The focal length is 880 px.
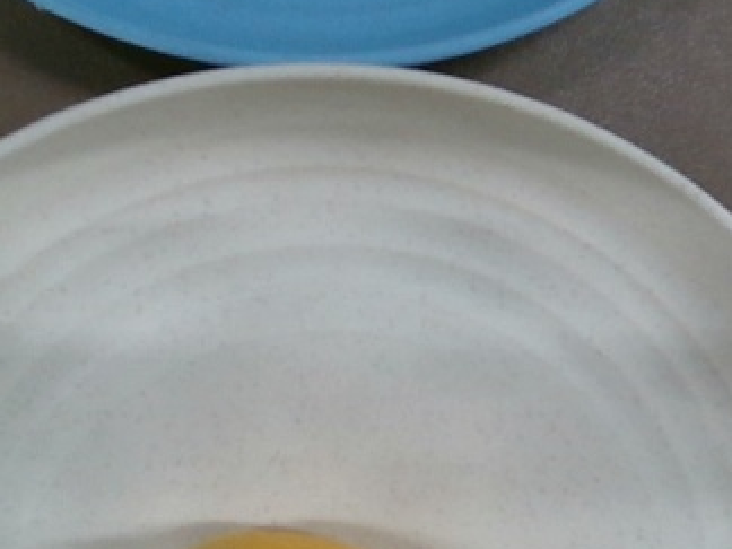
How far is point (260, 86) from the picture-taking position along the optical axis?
14.3 cm

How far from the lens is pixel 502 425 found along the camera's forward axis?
0.174 m

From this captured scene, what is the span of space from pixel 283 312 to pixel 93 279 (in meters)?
0.036

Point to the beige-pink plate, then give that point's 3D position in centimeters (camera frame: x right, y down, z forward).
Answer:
[351, 292], at (-0.3, 0.4, 17.1)

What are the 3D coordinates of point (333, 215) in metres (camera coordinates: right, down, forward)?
(-0.006, -0.011, 0.167)

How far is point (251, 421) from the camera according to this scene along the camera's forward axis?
0.567 ft

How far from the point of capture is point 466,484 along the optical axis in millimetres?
175

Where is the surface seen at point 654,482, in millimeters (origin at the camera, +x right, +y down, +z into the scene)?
(58, 42, 173)

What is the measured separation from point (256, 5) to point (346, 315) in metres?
0.060

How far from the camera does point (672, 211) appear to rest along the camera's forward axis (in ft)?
0.492

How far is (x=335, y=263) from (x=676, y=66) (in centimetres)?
8.1

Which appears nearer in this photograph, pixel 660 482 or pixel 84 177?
pixel 84 177

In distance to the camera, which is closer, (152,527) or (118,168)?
(118,168)

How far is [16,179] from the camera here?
14.5 centimetres

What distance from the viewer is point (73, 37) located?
6.82 inches

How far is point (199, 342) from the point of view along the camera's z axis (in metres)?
0.171

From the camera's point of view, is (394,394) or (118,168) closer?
(118,168)

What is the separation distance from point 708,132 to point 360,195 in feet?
0.246
